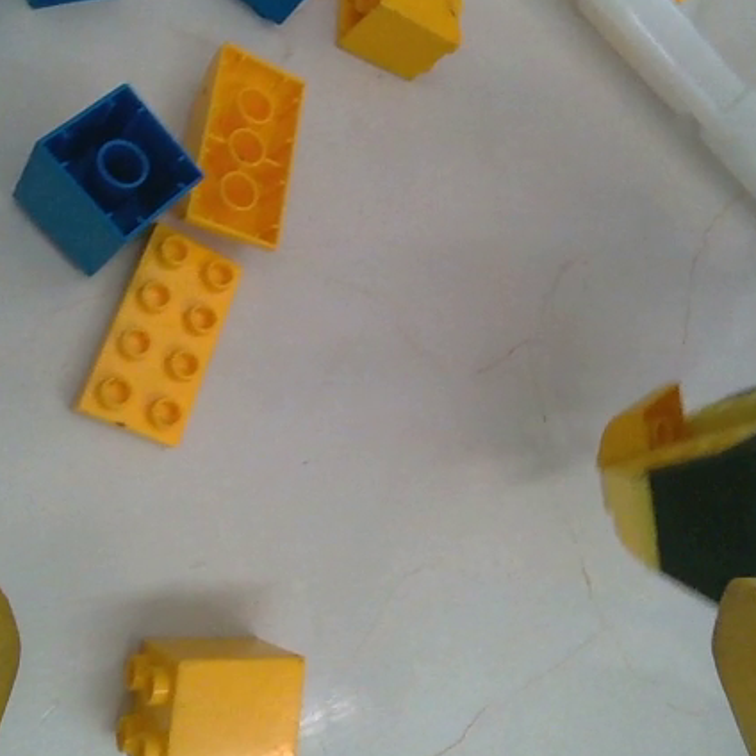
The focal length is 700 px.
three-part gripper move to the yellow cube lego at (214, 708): Left by 3.8 centimetres / down by 9.1 centimetres / forward by 5.6 centimetres.
